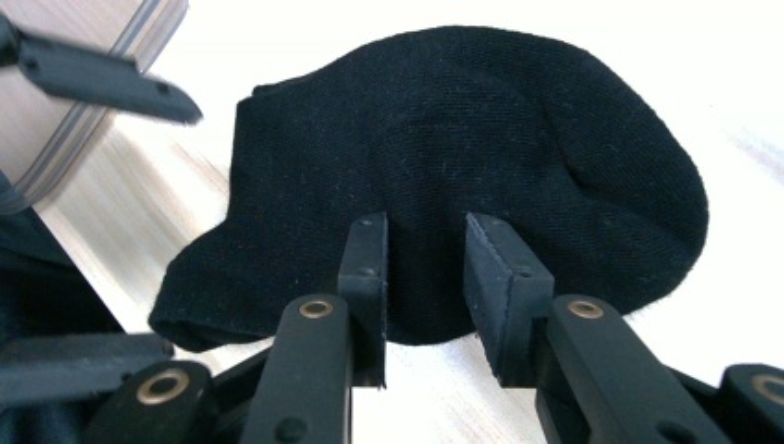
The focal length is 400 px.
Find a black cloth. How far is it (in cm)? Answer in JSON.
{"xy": [461, 119], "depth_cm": 8.9}
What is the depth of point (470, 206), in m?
0.095
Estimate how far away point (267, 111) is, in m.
0.122
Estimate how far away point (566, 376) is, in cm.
6.1
